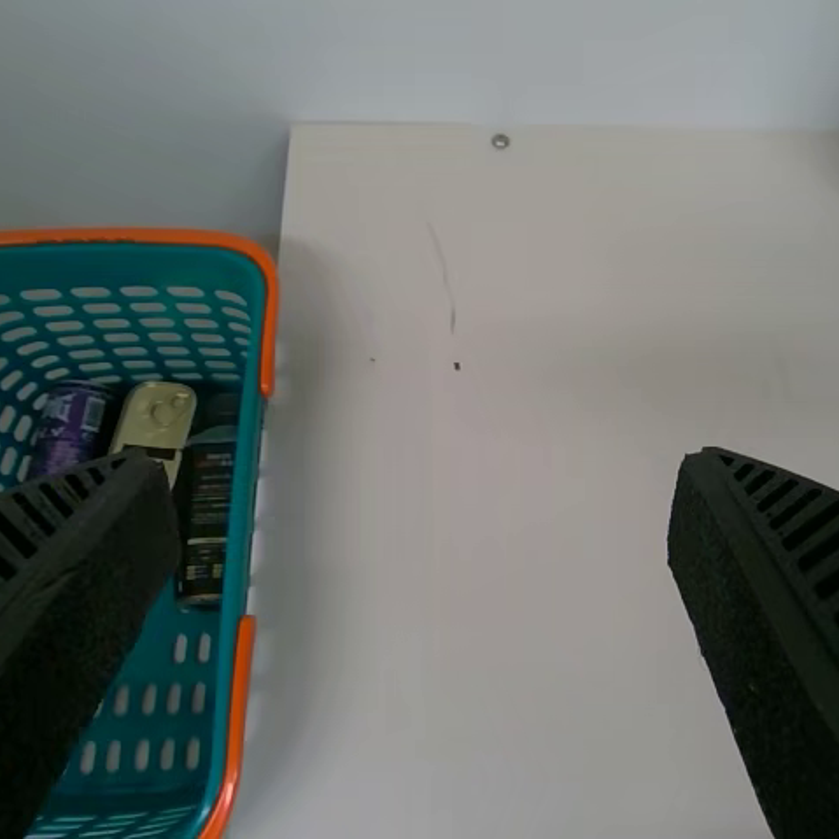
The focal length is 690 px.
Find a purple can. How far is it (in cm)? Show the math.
Location: (69, 431)
Edge pixels: (37, 425), (99, 438)
Size in the image = √((99 − 37)² + (438 − 425)²) = 63 px
True size ≈ 4.8 cm
Distance = focal length × true size / size in the image = 690 × 4.8 / 63 = 52.6 cm
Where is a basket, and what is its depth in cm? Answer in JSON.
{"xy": [18, 312], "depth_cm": 49.6}
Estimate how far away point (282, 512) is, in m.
0.427
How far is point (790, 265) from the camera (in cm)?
52.2
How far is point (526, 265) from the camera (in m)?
0.512
